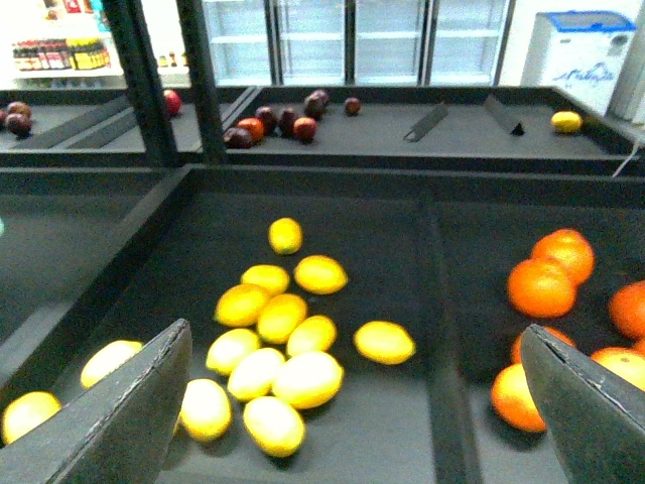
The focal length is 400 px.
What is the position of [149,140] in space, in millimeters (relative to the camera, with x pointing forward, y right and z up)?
(963, -417, 256)

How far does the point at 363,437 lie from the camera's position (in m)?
0.481

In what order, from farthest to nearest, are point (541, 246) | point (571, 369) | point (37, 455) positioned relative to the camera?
1. point (541, 246)
2. point (571, 369)
3. point (37, 455)

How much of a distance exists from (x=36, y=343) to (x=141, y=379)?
0.584m

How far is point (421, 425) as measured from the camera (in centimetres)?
49.2

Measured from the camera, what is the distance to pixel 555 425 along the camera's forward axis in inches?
3.45

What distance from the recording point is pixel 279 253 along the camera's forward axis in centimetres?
79.0

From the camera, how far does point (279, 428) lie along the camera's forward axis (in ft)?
1.451

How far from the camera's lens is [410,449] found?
1.537ft

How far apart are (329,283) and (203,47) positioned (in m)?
0.606

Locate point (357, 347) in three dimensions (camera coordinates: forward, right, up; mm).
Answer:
(592, 51, -148)

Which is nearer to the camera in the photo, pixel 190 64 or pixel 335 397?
pixel 335 397

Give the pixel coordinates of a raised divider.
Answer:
(438, 334)

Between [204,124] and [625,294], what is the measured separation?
0.906 metres

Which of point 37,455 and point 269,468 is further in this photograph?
point 269,468

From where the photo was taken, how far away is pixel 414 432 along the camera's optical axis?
1.592 ft

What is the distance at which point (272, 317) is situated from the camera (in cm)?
59.1

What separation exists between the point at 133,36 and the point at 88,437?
958mm
